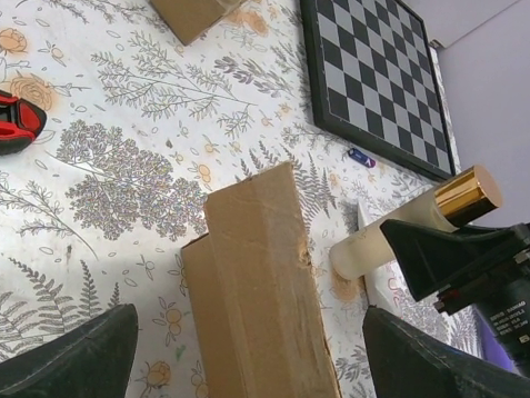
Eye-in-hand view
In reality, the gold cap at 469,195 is 2 inches wide.
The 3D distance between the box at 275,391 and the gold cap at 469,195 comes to 10 inches.
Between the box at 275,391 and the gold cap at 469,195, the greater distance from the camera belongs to the gold cap.
